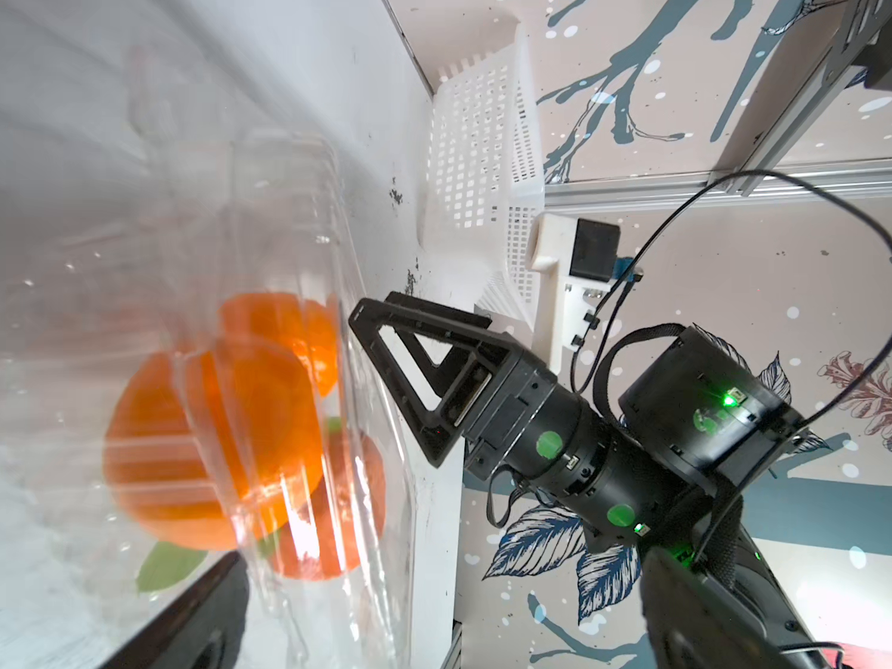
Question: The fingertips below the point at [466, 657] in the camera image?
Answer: No.

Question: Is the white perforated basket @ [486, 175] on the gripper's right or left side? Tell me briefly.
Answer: That's right.

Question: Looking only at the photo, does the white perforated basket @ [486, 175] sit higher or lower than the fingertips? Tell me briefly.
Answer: In the photo, the white perforated basket @ [486, 175] appears higher than the fingertips.

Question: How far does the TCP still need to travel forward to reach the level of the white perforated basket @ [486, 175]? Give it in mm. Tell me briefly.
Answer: That'd be 371 mm.

